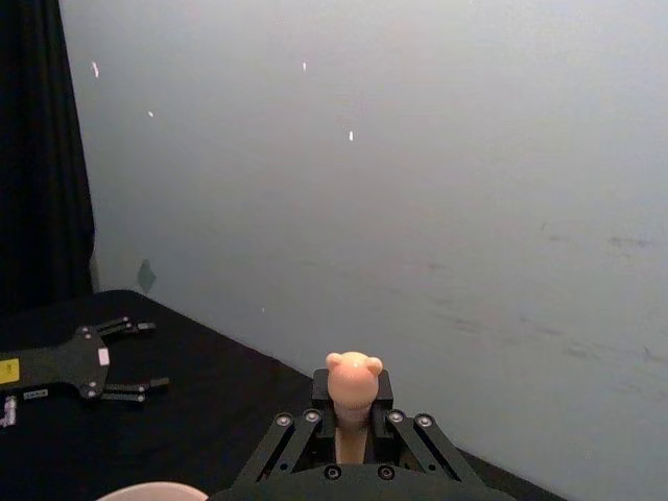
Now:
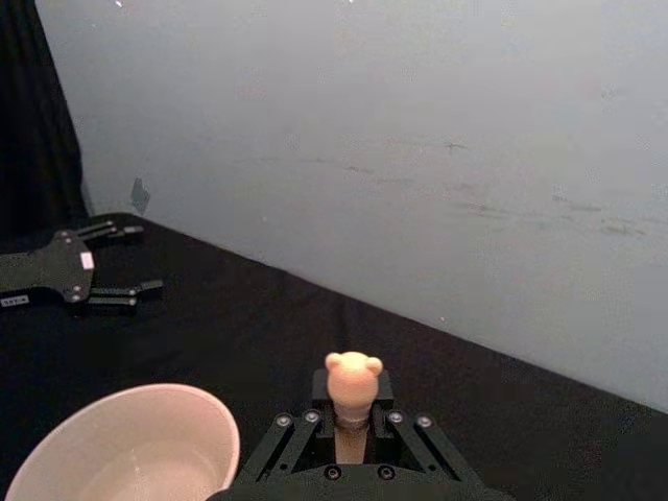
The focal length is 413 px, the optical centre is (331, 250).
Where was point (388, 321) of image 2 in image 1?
hidden
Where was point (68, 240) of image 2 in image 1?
[88, 336]
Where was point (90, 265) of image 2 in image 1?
[106, 361]
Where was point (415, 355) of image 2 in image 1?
hidden
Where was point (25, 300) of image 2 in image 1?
[45, 393]
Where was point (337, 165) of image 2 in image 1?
[332, 270]
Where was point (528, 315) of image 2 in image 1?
[502, 423]
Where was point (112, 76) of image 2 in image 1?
[133, 171]
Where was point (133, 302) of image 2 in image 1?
[141, 398]
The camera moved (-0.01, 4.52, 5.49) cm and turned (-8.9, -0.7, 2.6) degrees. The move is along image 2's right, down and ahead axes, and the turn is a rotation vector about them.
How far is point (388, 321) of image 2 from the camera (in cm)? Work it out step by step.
Same point in image 1: hidden, so can't triangulate
Depth by eye: about 51.0 cm
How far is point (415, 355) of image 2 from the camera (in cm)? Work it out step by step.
Same point in image 1: hidden, so can't triangulate
Depth by eye: about 45.4 cm
